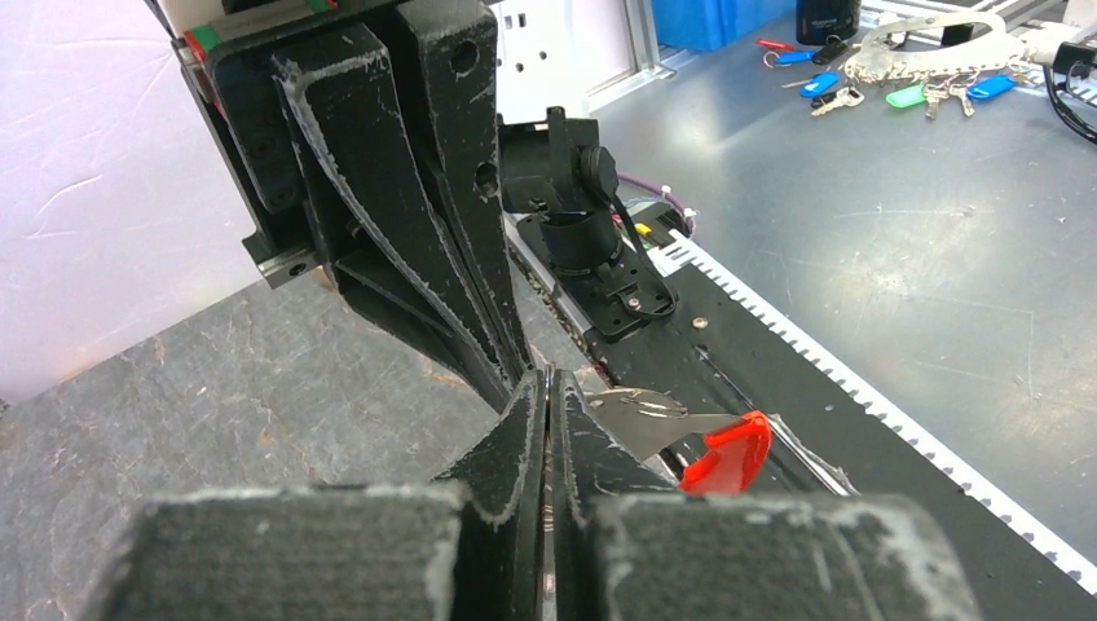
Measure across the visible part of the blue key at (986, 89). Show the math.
True span ~ 3.9 cm
Opposite edges: (969, 96), (1011, 79)
Apparent span = sqrt((1011 - 969)**2 + (96 - 79)**2) = 45 px
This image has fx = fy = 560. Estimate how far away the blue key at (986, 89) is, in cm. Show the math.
Distance = focal length * true span / apparent span = 560 * 3.9 / 45 = 48.5 cm
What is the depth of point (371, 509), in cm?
3.2
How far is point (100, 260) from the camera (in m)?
0.616
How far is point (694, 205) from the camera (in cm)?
52.6
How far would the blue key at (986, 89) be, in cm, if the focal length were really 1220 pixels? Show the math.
Distance = focal length * true span / apparent span = 1220 * 3.9 / 45 = 105.7 cm
